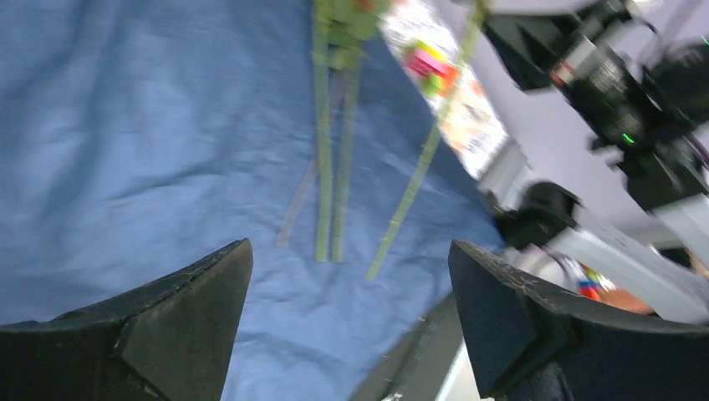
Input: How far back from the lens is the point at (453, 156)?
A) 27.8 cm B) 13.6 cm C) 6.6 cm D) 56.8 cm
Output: D) 56.8 cm
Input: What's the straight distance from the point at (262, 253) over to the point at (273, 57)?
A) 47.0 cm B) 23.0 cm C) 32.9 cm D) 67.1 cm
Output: B) 23.0 cm
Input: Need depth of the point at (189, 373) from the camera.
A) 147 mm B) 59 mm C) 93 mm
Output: C) 93 mm
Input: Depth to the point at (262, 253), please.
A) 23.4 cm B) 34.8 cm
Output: B) 34.8 cm
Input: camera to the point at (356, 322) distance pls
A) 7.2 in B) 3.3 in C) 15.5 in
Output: C) 15.5 in
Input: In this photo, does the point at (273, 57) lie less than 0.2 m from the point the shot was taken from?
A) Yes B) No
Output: B) No
